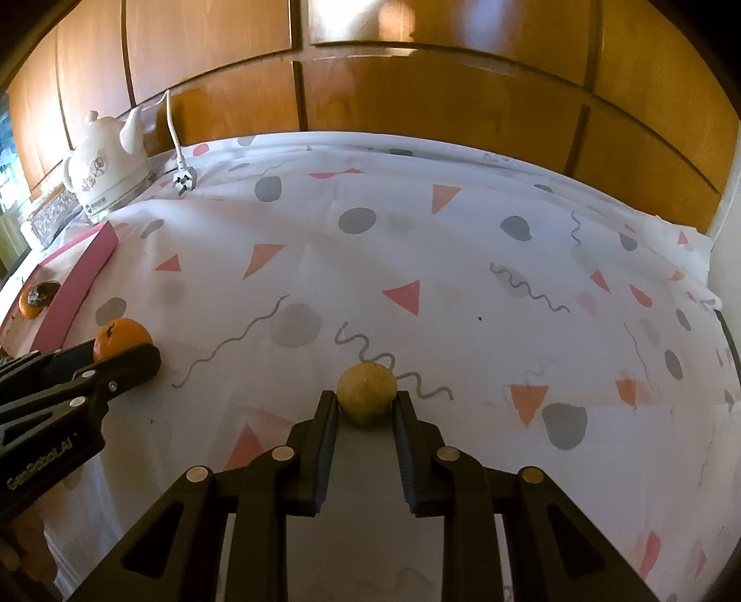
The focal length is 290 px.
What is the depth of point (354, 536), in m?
0.09
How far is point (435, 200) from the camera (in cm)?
21.8
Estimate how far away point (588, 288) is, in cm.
17.6
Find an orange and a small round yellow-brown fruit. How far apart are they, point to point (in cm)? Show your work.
Orange: at (119, 335), depth ≈ 10.6 cm
Small round yellow-brown fruit: at (366, 387), depth ≈ 10.9 cm
Gap in the image plane ≈ 12.7 cm
Depth gap = 10.9 − 10.6 = 0.3 cm
Total distance = √(gap in the image plane² + depth gap²) = √(12.7² + 0.3²) = 12.7 cm
